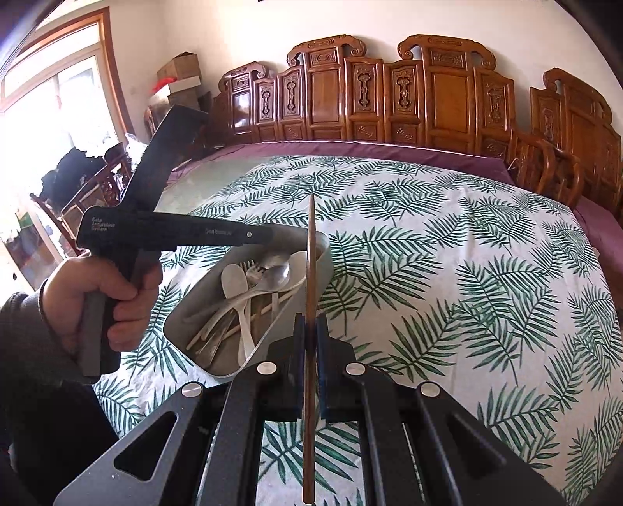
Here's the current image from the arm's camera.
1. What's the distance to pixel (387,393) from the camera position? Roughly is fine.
0.06 m
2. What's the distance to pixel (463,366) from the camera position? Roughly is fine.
0.19 m
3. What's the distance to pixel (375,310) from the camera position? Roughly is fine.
0.26 m
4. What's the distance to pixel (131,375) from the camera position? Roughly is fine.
0.23 m
